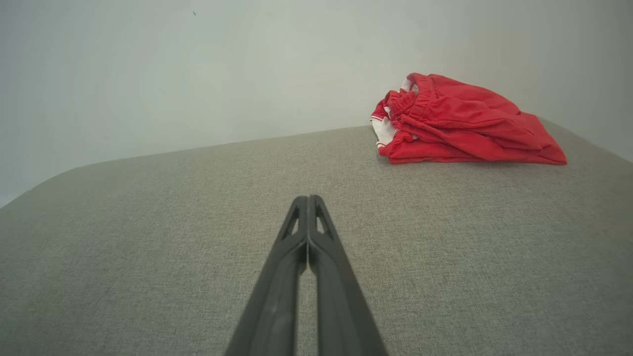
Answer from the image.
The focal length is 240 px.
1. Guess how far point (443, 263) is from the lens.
Approximately 18.5 cm
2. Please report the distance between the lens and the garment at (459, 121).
Approximately 26.0 cm
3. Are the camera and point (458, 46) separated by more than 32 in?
No
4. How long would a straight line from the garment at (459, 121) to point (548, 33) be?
Approximately 46.0 cm
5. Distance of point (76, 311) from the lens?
Approximately 19.9 cm
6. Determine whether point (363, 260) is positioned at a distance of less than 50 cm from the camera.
Yes
